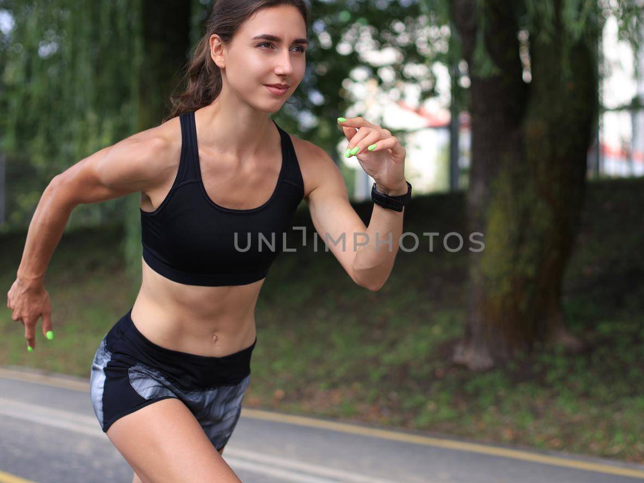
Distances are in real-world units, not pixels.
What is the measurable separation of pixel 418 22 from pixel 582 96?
17.6ft

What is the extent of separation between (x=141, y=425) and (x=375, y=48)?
11.9 meters

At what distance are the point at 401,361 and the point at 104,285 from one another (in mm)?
8000

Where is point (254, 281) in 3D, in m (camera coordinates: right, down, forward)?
(-0.23, 0.14, 3.04)

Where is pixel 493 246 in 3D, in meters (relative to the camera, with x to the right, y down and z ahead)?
(1.72, 0.05, 8.89)

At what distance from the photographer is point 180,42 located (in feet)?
38.3

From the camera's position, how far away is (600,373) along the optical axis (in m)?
8.30

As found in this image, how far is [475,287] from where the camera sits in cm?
909

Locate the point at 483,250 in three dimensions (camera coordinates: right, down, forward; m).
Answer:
(1.64, 0.09, 9.00)

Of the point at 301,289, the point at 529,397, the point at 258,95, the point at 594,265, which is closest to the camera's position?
the point at 258,95

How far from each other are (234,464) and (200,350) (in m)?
3.85

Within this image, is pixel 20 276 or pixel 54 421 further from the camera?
pixel 54 421

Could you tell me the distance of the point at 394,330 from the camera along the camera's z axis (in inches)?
431

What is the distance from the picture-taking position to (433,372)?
9.32 m

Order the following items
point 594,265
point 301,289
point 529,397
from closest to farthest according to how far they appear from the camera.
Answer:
point 529,397 < point 594,265 < point 301,289

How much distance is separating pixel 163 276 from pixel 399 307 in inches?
345

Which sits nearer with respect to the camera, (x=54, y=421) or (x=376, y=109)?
(x=54, y=421)

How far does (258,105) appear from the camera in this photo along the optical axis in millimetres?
2787

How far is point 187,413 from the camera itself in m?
2.87

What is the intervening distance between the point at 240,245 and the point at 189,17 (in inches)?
375

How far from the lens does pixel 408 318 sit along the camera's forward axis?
11163 millimetres

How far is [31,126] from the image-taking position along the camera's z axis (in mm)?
14481
